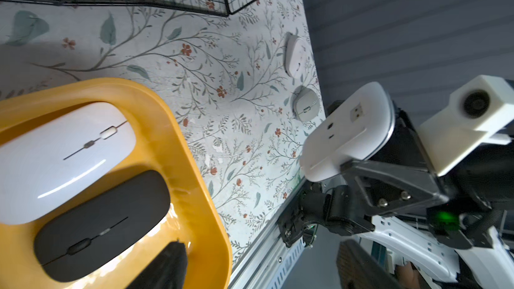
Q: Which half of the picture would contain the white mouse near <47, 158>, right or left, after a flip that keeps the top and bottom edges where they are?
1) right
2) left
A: 1
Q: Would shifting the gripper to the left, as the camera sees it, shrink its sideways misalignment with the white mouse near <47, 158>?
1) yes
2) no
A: 1
